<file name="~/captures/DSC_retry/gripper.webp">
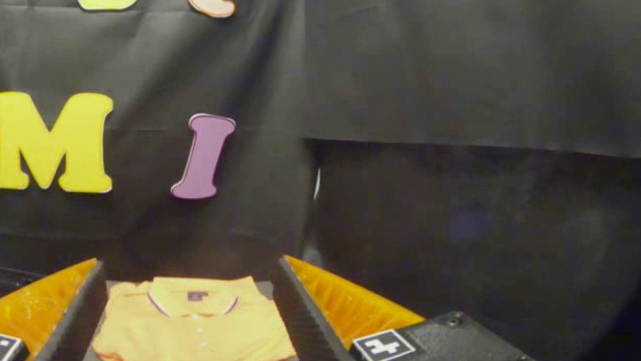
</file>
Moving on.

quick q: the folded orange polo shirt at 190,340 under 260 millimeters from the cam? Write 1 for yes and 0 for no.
0
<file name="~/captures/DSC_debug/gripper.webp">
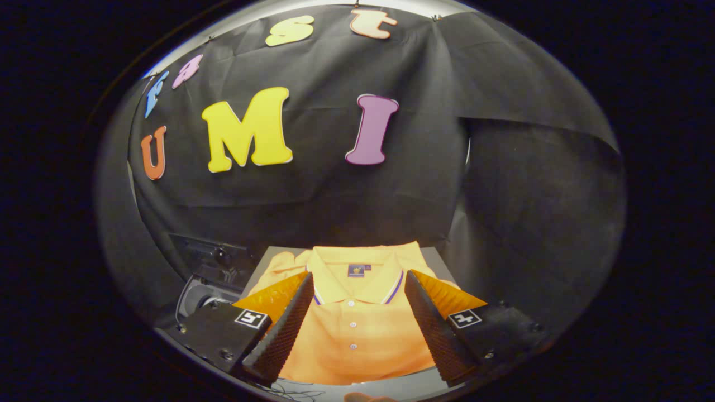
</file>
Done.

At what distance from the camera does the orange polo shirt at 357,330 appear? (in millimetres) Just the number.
172
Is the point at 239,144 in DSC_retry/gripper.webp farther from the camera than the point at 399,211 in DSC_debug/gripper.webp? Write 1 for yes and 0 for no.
1
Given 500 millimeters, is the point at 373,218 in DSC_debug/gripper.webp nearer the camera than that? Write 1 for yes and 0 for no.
0
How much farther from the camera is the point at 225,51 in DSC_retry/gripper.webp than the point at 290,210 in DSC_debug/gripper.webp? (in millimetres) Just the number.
225
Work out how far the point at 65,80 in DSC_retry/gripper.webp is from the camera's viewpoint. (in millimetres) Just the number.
643
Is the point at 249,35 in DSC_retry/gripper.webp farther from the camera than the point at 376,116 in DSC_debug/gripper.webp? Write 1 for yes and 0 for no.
1
